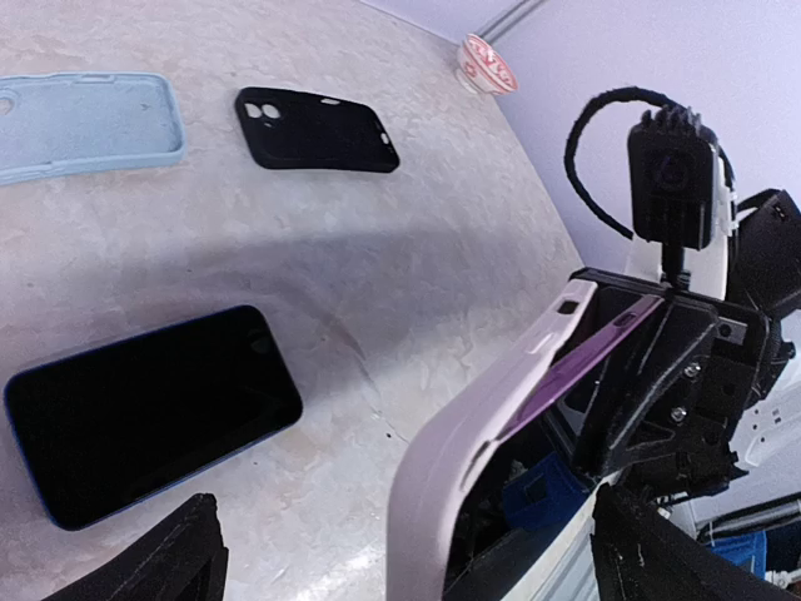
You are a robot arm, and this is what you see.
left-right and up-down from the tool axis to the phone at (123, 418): 12.6cm left, then 3.3cm down
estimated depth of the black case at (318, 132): 33.9cm
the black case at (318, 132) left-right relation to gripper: left
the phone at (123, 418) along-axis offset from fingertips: 6.5cm
